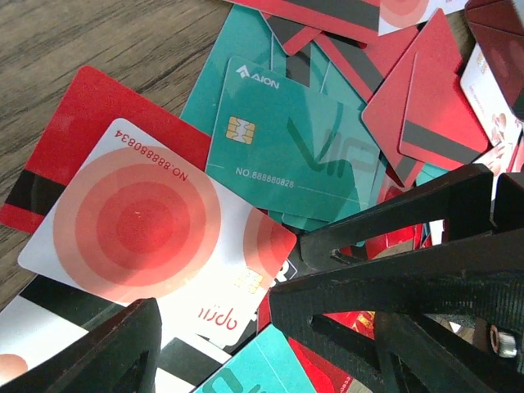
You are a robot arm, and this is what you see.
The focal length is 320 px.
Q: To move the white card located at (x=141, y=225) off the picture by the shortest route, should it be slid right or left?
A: Left.
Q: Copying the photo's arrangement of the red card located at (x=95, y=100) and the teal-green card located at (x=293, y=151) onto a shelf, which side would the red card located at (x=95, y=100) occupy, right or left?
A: Left.
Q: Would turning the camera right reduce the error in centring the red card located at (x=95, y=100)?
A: No.
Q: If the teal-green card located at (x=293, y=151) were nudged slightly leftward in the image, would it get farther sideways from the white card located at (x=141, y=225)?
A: No.
